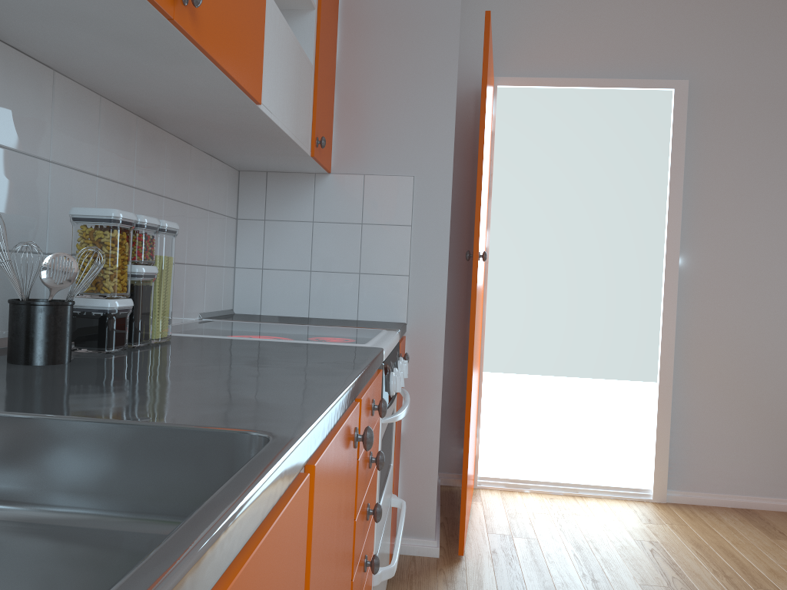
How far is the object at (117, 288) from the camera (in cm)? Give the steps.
Edges: (108, 208), (108, 352)
Real span ~ 29.0 cm
Span in pixels = 352 - 208 = 144 px
Focal length ~ 680 px
Distance = focal length * real span / span in pixels = 680 * 29.0 / 144 = 136.9 cm
